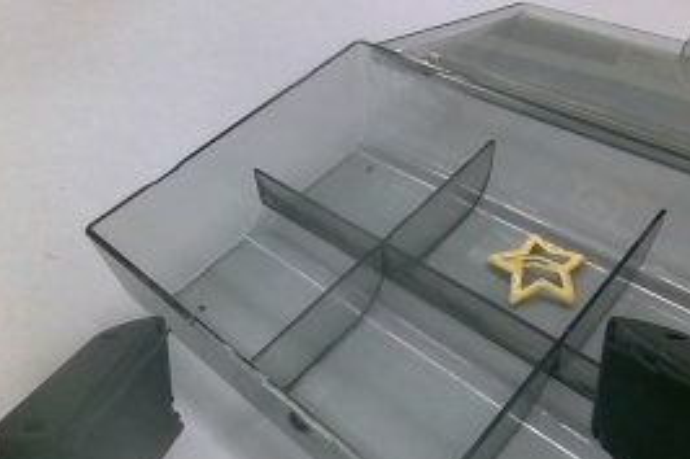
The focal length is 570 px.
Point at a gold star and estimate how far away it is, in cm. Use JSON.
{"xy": [535, 270], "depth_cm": 18.3}
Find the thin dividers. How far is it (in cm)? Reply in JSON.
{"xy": [354, 299], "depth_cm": 17.4}
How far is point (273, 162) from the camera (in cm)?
20.4
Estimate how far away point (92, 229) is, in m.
0.162
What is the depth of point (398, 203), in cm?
21.4
